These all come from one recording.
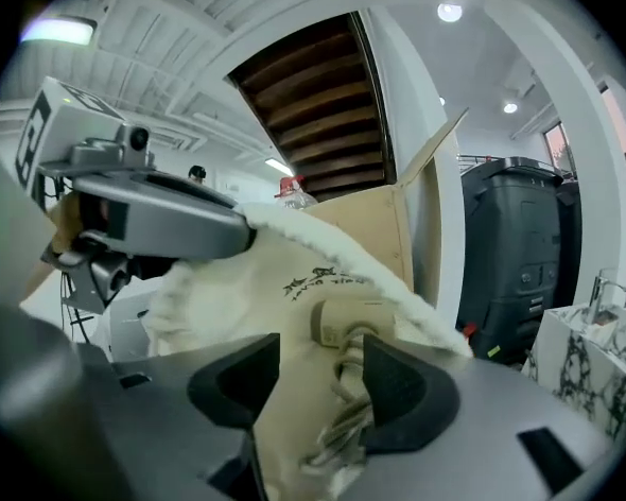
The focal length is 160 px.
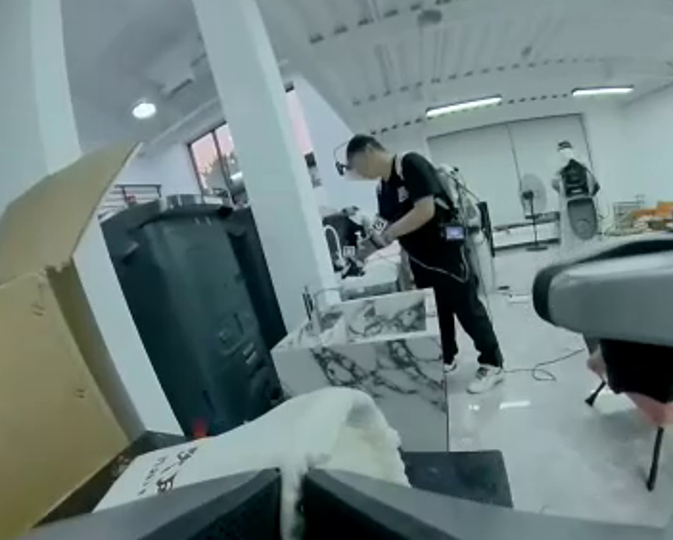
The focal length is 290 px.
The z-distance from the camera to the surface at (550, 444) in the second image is one hundred thirteen centimetres.
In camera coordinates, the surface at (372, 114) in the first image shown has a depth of one hundred twenty-seven centimetres.
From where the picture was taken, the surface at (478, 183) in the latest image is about five hundred sixty-one centimetres away.
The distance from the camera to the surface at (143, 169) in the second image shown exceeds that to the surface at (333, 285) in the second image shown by four hundred sixty-nine centimetres.
